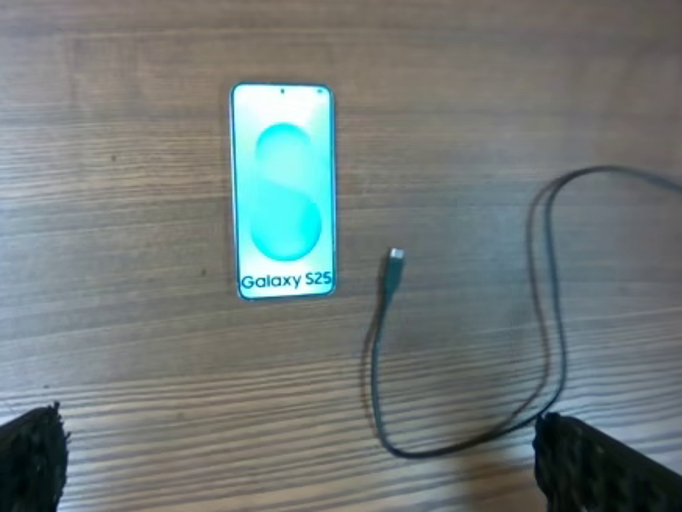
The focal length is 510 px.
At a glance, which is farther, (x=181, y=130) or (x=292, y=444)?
(x=292, y=444)

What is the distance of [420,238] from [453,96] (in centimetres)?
10.9

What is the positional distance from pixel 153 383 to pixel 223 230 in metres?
0.115

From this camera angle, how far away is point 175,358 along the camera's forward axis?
1.120ft

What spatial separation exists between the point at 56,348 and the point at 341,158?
0.231 metres

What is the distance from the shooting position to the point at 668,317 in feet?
1.548

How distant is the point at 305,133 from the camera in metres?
0.346

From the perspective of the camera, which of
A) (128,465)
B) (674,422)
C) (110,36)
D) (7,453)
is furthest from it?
(674,422)

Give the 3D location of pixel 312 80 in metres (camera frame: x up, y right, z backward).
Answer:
(0.122, -0.020, -0.353)

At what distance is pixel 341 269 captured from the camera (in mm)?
372

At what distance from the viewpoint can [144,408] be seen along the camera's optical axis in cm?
33.8

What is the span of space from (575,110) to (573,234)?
0.101m

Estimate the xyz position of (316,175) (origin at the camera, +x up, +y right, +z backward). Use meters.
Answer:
(0.056, -0.018, -0.352)

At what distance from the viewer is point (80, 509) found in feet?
1.088

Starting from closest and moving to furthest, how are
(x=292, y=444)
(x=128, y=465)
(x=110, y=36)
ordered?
1. (x=110, y=36)
2. (x=128, y=465)
3. (x=292, y=444)

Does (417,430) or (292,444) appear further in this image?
(417,430)

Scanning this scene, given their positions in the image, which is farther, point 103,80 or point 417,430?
point 417,430

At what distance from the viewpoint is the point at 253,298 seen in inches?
13.92

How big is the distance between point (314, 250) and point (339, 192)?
4.6 cm

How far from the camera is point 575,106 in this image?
0.420 meters

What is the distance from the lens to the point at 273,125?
13.38 inches

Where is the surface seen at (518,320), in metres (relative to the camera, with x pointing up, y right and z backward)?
(-0.053, 0.145, -0.423)

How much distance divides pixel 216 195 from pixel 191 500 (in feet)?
0.716
